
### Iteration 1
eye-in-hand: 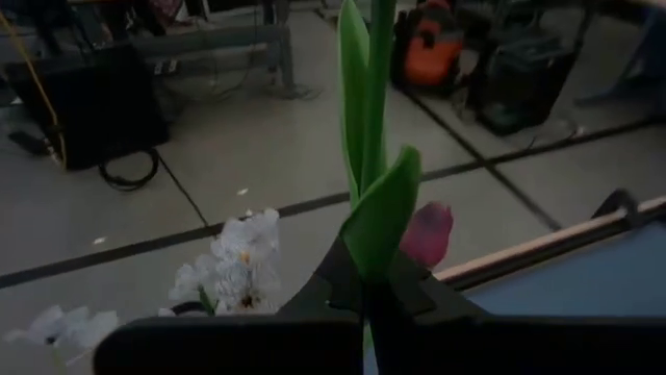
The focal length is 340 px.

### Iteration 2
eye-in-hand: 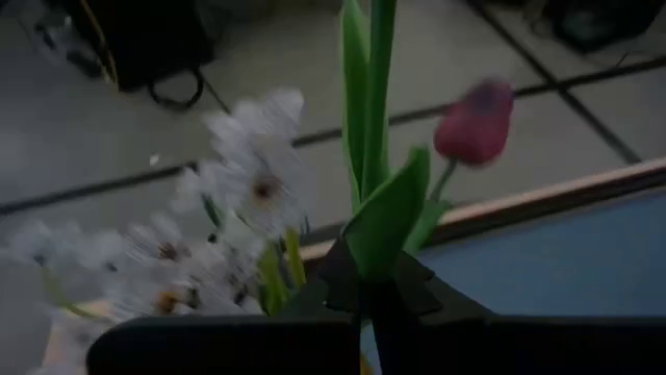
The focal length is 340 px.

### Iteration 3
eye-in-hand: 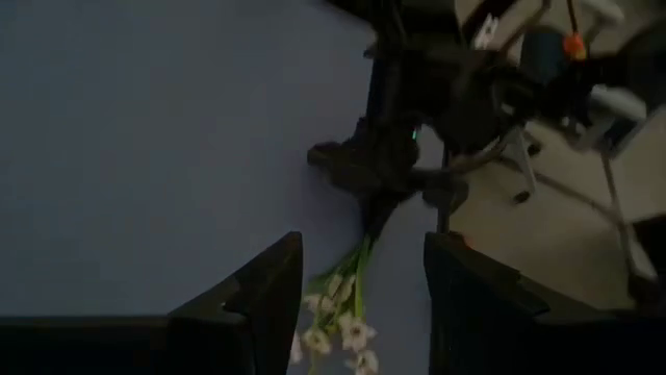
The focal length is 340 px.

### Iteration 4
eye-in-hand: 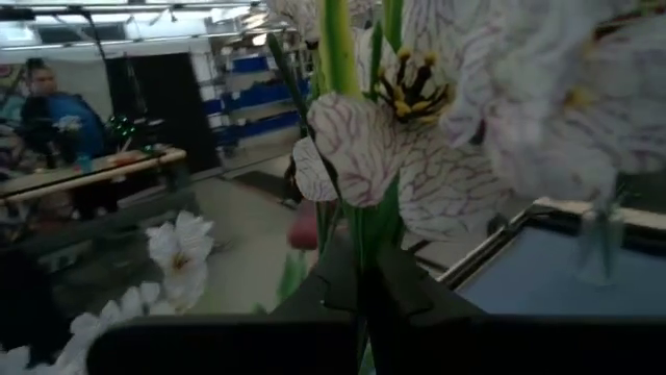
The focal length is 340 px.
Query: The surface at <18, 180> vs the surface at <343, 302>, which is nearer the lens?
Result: The surface at <343, 302>.
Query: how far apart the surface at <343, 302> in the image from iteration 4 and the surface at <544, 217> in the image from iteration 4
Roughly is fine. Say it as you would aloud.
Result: Eighty-four centimetres.
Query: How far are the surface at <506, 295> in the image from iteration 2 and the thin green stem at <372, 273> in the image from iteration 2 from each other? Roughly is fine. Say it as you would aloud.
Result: Thirty-seven centimetres.
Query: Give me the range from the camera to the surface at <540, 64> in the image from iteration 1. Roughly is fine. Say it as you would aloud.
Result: Two hundred twelve centimetres.
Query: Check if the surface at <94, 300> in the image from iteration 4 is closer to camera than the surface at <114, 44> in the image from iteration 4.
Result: Yes.
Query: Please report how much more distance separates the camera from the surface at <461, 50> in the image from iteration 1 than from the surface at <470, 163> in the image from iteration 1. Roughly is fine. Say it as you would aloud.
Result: Sixty-three centimetres.
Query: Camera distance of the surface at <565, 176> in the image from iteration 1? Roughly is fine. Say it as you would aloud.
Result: Two hundred eight centimetres.
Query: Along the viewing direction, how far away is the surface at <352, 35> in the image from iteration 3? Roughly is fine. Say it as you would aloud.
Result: Fifty-seven centimetres.
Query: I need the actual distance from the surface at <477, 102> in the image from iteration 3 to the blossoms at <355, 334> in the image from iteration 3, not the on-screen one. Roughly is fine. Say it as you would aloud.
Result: Twenty-six centimetres.
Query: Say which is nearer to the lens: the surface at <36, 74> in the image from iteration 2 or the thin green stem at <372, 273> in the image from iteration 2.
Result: The thin green stem at <372, 273> in the image from iteration 2.
